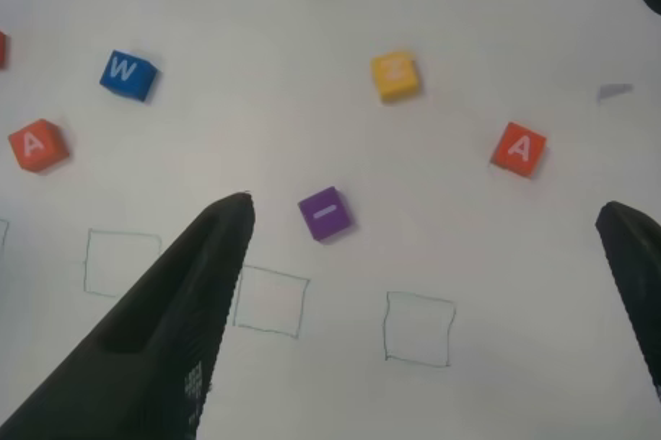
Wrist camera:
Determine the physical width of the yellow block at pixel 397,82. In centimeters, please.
3.1 centimeters

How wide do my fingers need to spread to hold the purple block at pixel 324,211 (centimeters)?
2.9 centimeters

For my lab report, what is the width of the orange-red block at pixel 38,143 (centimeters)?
3.4 centimeters

